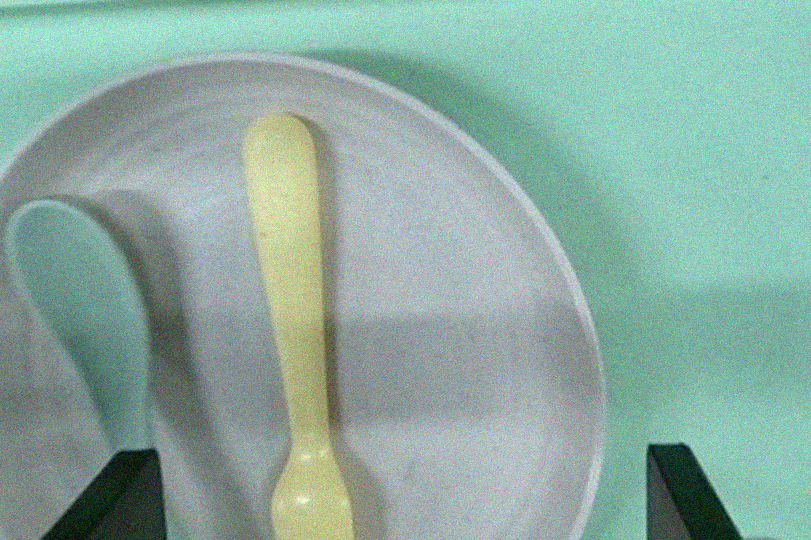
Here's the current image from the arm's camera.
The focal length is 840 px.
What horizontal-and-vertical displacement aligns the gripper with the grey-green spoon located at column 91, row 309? 9.9 centimeters to the left and 0.5 centimeters up.
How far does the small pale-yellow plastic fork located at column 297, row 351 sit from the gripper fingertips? The fingertips are 9.5 centimeters from the small pale-yellow plastic fork located at column 297, row 351.
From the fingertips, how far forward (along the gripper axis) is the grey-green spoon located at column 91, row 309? About 8.7 centimeters along the axis.
